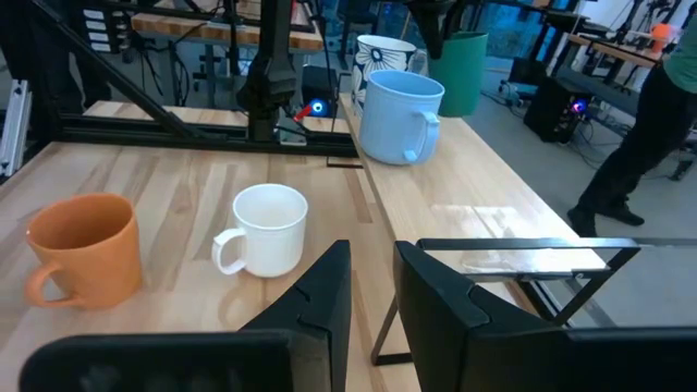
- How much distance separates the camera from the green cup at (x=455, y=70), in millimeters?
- ~450 millimeters
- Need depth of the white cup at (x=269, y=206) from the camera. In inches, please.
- ~17.9 inches
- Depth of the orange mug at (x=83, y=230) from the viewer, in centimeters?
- ~37.1 centimeters
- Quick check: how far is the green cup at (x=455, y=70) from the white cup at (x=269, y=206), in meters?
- ~0.295 meters
